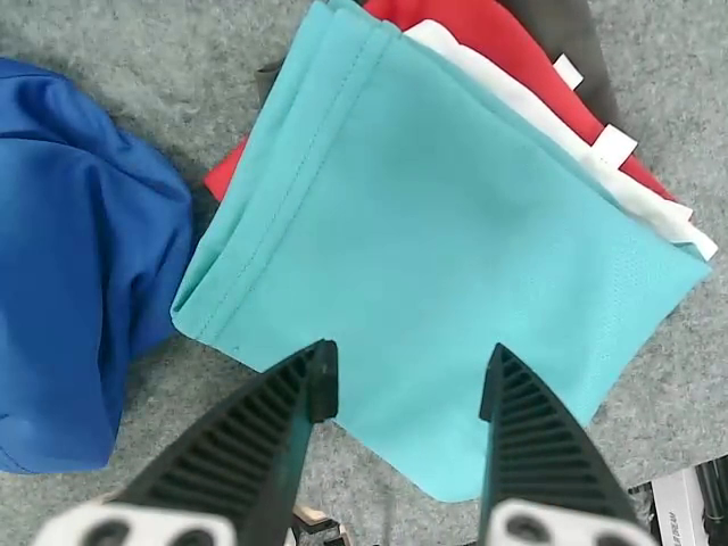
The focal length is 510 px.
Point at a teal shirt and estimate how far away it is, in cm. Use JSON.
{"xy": [454, 251], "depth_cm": 18.8}
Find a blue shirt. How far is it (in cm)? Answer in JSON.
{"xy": [80, 261], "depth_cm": 19.6}
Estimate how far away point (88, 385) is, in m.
0.19
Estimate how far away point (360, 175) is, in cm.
18.0
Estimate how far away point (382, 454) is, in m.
0.23
